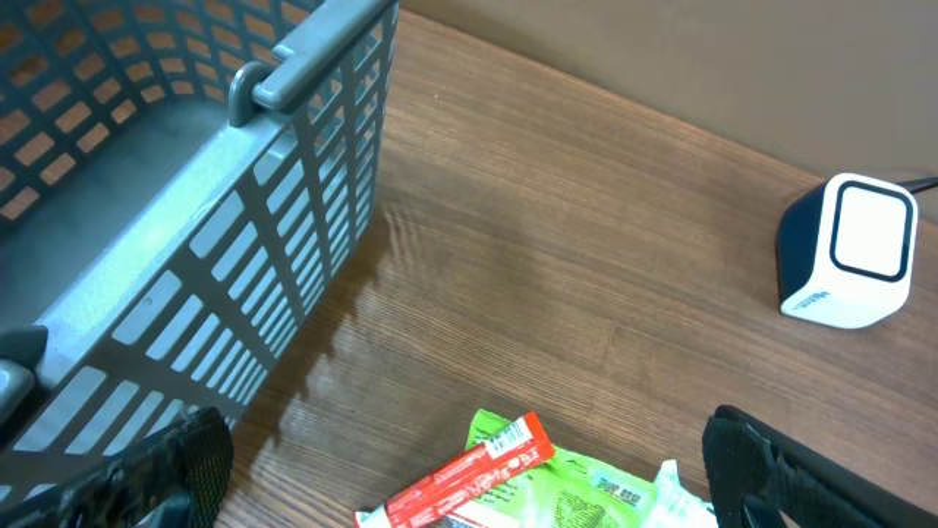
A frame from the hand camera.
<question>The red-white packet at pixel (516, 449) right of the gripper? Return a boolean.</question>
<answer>true</answer>
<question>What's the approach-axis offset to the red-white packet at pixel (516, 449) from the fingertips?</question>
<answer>Around 6.9 inches forward.</answer>
